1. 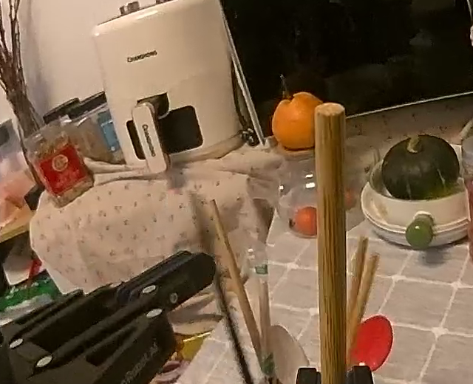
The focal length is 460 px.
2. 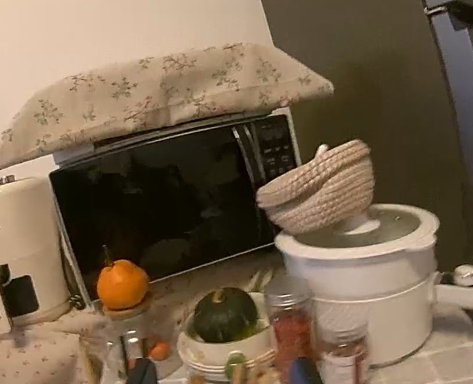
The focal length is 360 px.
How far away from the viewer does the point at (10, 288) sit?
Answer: Its depth is about 561 millimeters.
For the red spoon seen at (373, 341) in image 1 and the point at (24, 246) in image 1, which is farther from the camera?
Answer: The point at (24, 246) in image 1 sits farther back.
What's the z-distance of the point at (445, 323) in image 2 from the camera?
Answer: The camera is 474 millimeters from the point at (445, 323) in image 2.
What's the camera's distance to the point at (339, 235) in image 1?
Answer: That's 94 millimeters.
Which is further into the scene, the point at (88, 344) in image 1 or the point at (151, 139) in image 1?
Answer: The point at (151, 139) in image 1 is the farther one.
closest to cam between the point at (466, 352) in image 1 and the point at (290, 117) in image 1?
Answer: The point at (466, 352) in image 1 is nearer.
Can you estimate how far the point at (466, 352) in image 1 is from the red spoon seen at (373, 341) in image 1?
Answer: Estimated: 178 millimeters.
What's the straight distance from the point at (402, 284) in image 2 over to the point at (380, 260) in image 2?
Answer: approx 48 millimeters
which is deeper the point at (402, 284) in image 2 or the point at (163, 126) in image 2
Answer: The point at (163, 126) in image 2 is the more distant one.
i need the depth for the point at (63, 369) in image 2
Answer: The depth is 539 millimeters.
